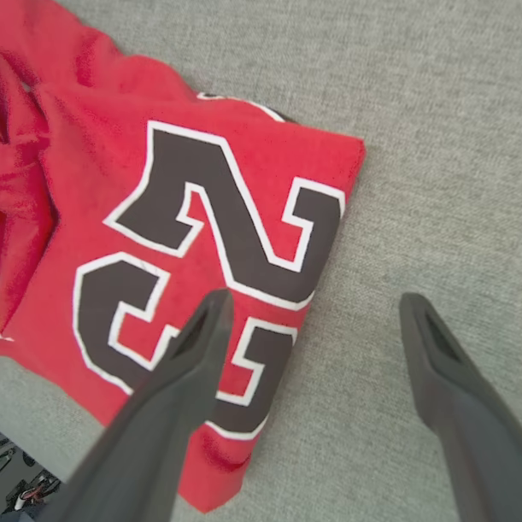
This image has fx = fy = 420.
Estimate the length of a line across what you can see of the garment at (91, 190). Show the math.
Physical size ~ 14.1 cm
Opposite edges: (10, 357), (155, 61)
Size in pixels = sqrt((155 - 10)**2 + (357 - 61)**2) = 330 px
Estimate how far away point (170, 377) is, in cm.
7.8
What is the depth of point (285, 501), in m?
0.17
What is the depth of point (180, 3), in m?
0.17
